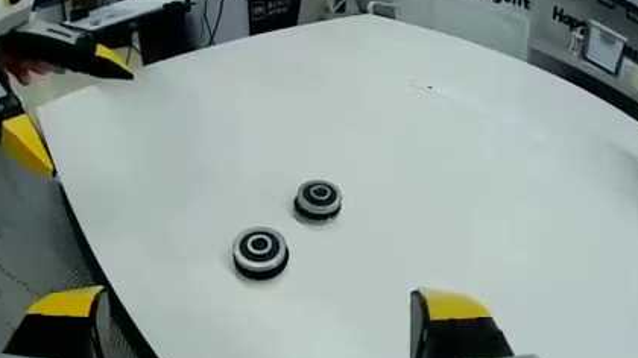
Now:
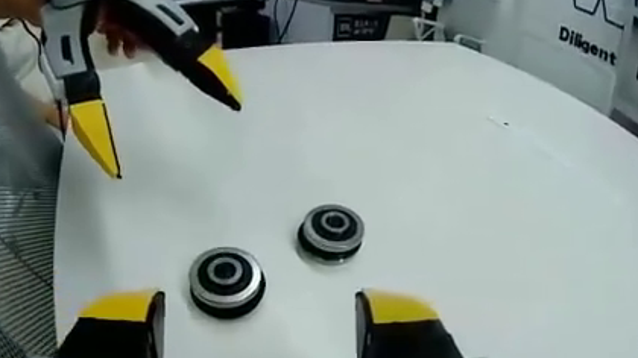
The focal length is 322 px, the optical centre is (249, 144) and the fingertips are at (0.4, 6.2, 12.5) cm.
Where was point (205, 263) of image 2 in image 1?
[244, 240]
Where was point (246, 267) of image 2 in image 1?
[274, 240]
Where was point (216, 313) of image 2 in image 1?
[259, 276]
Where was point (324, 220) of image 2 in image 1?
[312, 192]
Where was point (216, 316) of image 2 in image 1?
[259, 278]
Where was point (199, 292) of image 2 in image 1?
[242, 261]
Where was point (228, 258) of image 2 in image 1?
[260, 235]
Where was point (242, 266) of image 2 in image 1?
[271, 239]
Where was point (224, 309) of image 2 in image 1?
[262, 272]
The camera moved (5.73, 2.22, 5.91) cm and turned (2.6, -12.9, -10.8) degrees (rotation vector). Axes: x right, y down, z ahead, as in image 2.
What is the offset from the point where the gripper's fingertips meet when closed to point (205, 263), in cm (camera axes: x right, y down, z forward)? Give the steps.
Same point in image 1: (244, 240)
Lens distortion: small
Corrected for the turn = (244, 240) rotated by (-2.6, 12.9, 10.8) degrees = (297, 262)
Shift in x = 297 - 205 = 92 px
Pixels from centre = 297 - 249 = 48 px
Depth = (focal length × move right - pixels from centre × move ahead) / shift = (322 × 5.73 - 48 × 5.91) / 92 = (1845.06 - 283.68) / 92 = 1561.38 / 92 = 17.0 cm
Right of the camera ≈ -2.5 cm
Down from the camera ≈ 6.7 cm
From the fingertips = (right, down, depth) - fingertips = (-2.5, 6.7, 17.0) - (0.4, 6.2, 12.5) = (-2.9, 0.5, 4.5) cm
Between the fingers? no
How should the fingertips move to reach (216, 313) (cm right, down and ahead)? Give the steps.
Same point in image 1: (259, 276)
Lens distortion: significant, but it mostly cancels in the depth
Corrected for the turn = (259, 276) rotated by (-2.6, 12.9, 10.8) degrees = (306, 303)
Shift in x = 306 - 216 = 90 px
Pixels from centre = 306 - 249 = 57 px
Depth = (focal length × move right - pixels from centre × move ahead) / shift = (322 × 5.73 - 57 × 5.91) / 90 = (1845.06 - 336.87) / 90 = 1508.19 / 90 = 16.8 cm
Right of the camera ≈ -1.9 cm
Down from the camera ≈ 9.8 cm
From the fingertips = (right, down, depth) - fingertips = (-1.9, 9.8, 16.8) - (0.4, 6.2, 12.5) = (-2.3, 3.6, 4.3) cm
Between the fingers? no
